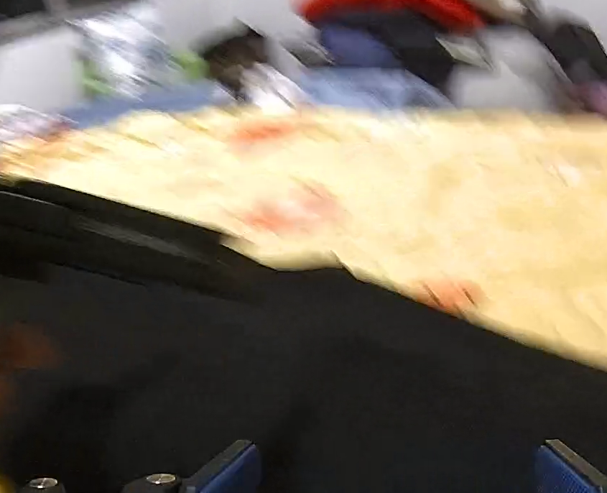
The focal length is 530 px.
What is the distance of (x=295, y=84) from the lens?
1.092m

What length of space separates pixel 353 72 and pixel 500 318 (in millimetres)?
1668

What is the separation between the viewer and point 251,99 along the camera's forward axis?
110.8 centimetres

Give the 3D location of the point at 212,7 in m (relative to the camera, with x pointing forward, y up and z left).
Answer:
(3.033, 1.462, 0.596)

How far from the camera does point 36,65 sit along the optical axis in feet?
7.285

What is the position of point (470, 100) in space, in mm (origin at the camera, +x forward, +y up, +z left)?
(1847, 546, -588)

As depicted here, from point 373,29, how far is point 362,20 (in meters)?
0.063

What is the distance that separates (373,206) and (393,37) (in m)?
1.519

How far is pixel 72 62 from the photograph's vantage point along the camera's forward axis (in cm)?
236.6

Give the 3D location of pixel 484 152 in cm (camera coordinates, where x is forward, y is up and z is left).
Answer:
(59.0, 11.3, -20.5)

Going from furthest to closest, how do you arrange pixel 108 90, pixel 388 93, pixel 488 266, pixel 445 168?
1. pixel 108 90
2. pixel 388 93
3. pixel 445 168
4. pixel 488 266

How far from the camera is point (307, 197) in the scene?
20.81 inches

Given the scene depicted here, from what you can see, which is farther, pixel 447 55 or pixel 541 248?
pixel 447 55

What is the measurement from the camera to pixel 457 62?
1851 millimetres

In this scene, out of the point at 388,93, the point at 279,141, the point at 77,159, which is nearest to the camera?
the point at 279,141

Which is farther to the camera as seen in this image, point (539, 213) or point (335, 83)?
point (335, 83)

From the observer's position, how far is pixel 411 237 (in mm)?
416

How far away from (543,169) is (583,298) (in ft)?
0.845

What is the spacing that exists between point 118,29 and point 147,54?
200 mm

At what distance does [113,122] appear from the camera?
1374 mm

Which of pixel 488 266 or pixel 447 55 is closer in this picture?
pixel 488 266

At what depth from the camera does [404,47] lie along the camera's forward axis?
1.792m

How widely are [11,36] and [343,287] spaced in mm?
2496
